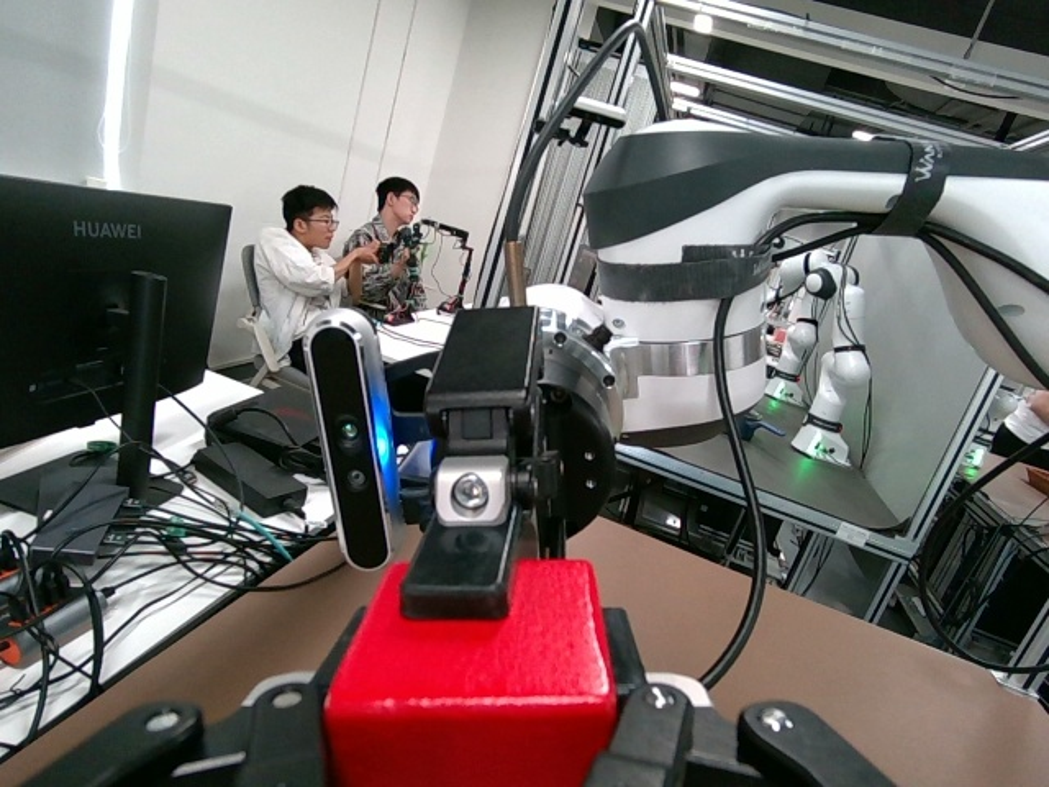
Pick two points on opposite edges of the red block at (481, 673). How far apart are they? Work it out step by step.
True size ≈ 4.8 cm
Edge pixels: (336, 673), (610, 673)
Apparent size = 610 − 336 = 274 px
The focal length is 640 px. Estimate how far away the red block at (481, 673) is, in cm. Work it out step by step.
Distance from the camera = focal length × true size ÷ apparent size = 640 × 4.8 ÷ 274 = 11.2 cm
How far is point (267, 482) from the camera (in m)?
1.028
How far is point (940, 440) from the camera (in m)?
1.839
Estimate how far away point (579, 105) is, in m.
1.093
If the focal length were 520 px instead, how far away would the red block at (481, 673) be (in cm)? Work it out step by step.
Distance from the camera = focal length × true size ÷ apparent size = 520 × 4.8 ÷ 274 = 9.1 cm
